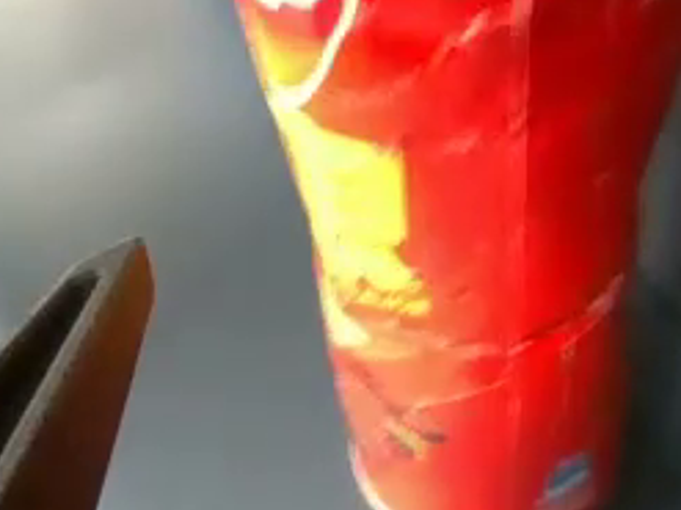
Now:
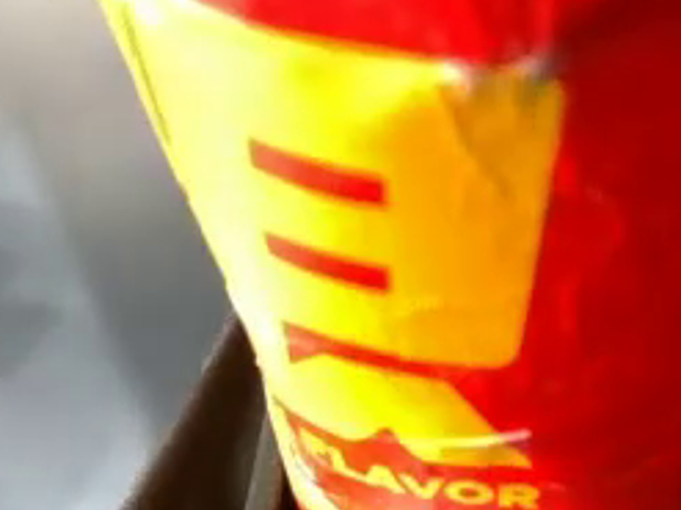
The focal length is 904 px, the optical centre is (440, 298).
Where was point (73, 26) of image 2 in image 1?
out of view
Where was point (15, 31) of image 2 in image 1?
out of view
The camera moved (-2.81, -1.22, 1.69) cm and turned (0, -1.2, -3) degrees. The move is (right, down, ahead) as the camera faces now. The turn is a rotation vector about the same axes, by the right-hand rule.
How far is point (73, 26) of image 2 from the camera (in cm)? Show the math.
Same point in image 1: out of view, so can't triangulate
Depth: about 33.1 cm
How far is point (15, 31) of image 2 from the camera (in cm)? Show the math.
Same point in image 1: out of view, so can't triangulate
Depth: about 33.0 cm
